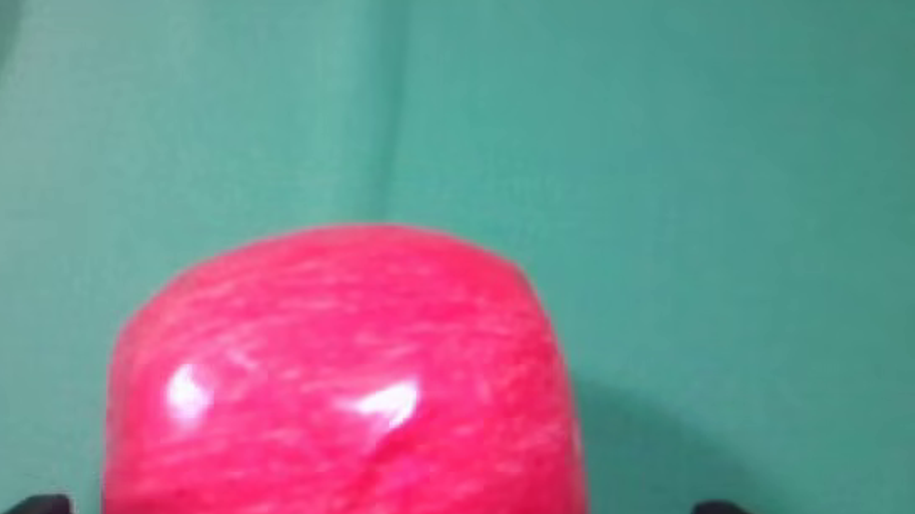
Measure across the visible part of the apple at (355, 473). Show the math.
Real size ≈ 6.3 cm
Edge pixels: (103, 482), (581, 465)
Apparent size = √((581 − 103)² + (482 − 465)²) = 478 px
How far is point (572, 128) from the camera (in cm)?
19.4
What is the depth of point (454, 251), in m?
0.115
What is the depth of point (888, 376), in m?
0.176
